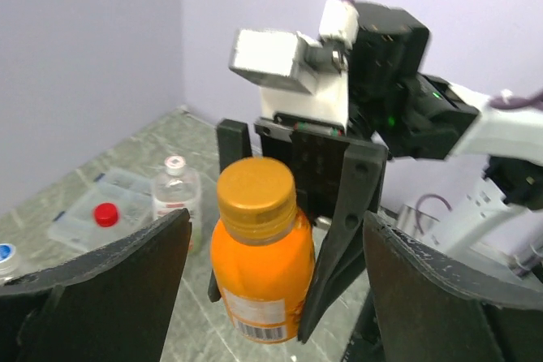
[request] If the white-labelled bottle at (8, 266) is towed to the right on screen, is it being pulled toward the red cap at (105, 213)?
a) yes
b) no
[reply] a) yes
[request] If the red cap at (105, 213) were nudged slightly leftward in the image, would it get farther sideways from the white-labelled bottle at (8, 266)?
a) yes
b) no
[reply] b) no
